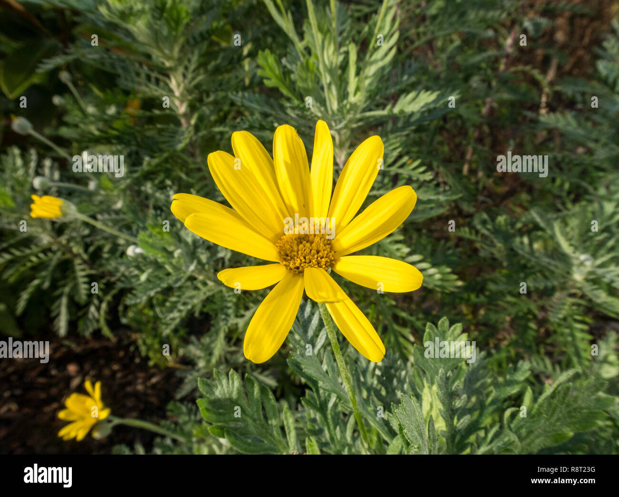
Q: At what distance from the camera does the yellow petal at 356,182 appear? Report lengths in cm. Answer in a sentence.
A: The yellow petal at 356,182 sits 11.6 cm from the camera.
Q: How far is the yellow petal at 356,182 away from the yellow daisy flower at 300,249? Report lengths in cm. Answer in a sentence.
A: Taking depth into account, the yellow petal at 356,182 and the yellow daisy flower at 300,249 are 2.0 cm apart.
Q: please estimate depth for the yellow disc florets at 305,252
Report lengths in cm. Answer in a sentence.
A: From the lens, the yellow disc florets at 305,252 is about 11.7 cm away.
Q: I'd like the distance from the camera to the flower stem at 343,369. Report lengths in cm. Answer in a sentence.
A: The range from the camera to the flower stem at 343,369 is 10.8 cm.
